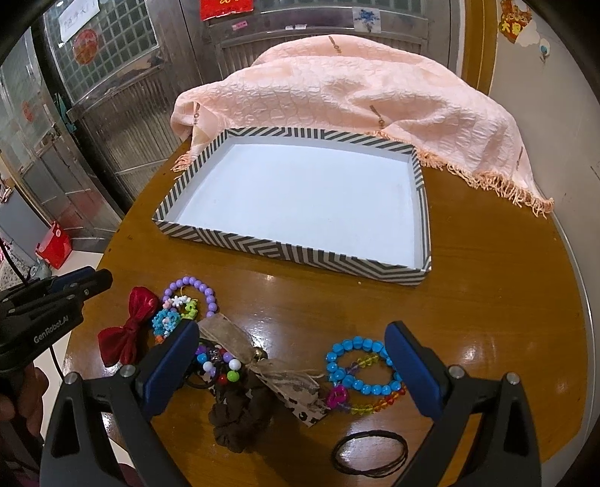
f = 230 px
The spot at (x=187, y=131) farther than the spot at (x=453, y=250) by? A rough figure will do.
Seen from the camera, the spot at (x=187, y=131) lies further off than the spot at (x=453, y=250) by about 10 inches.
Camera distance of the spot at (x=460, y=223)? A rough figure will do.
The camera sees the spot at (x=460, y=223) at a depth of 10 inches.
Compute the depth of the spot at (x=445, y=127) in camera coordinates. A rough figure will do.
From the lens, the spot at (x=445, y=127) is about 12 inches away.
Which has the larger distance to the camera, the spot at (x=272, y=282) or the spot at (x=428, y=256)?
Of the spot at (x=272, y=282) and the spot at (x=428, y=256), the more distant from the viewpoint is the spot at (x=272, y=282).
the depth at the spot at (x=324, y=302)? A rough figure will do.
The spot at (x=324, y=302) lies at roughly 9 inches from the camera.
